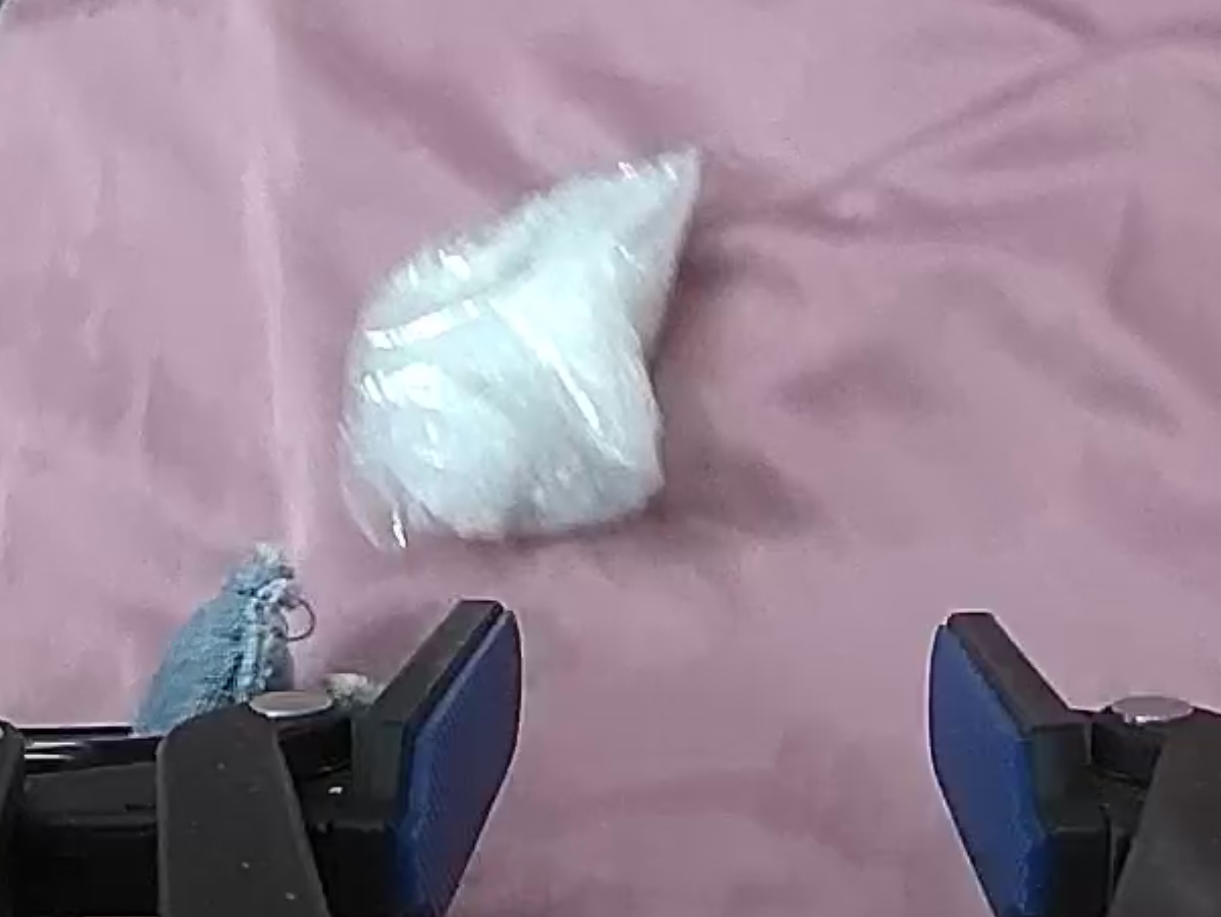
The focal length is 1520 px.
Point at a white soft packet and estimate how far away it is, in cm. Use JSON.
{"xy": [499, 360], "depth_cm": 25.3}
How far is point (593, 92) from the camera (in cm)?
31.0
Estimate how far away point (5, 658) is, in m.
0.308
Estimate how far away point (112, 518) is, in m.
0.315
